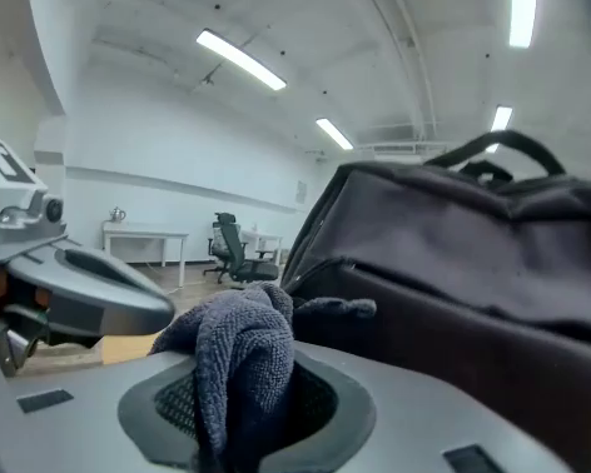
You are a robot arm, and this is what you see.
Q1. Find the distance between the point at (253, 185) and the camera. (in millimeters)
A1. About 3859 millimeters.

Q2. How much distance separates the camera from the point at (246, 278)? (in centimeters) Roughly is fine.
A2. Depth: 207 centimeters.

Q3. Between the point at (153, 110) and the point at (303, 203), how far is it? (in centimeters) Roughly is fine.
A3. Just about 406 centimeters.

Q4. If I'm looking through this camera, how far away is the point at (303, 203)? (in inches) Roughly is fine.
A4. That's 207 inches.

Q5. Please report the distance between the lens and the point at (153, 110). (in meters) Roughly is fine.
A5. 2.05 meters or so.

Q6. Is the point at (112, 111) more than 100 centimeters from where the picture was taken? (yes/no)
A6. Yes.

